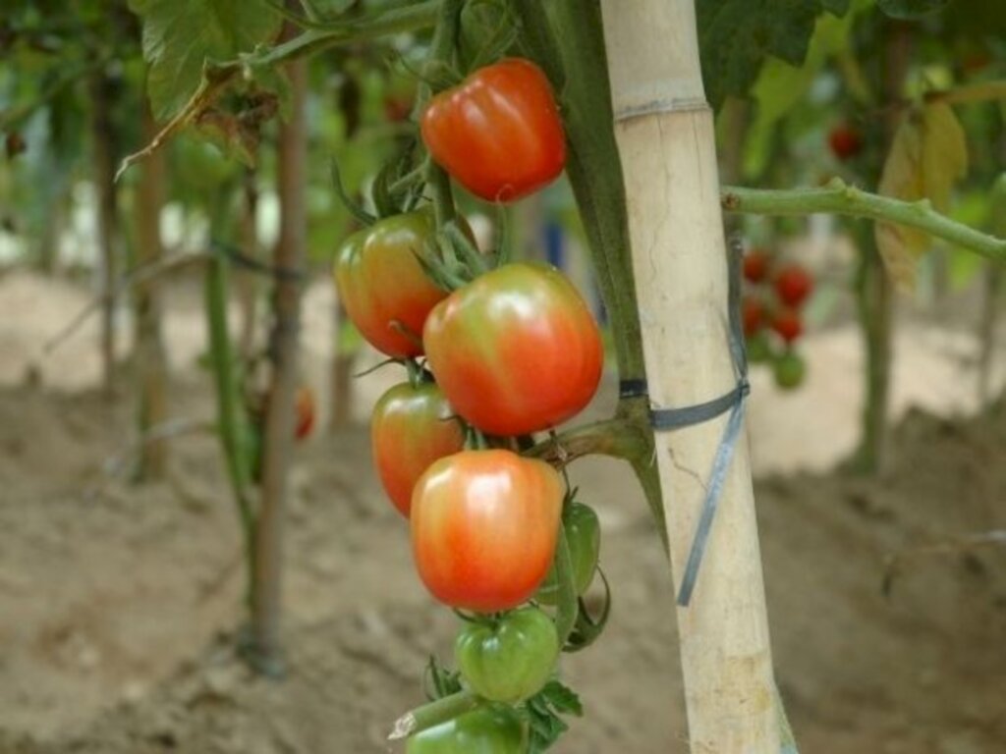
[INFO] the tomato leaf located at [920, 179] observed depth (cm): 115.9
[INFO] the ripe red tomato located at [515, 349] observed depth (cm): 78.8
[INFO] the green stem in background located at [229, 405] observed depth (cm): 153.0
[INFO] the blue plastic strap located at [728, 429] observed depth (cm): 81.5
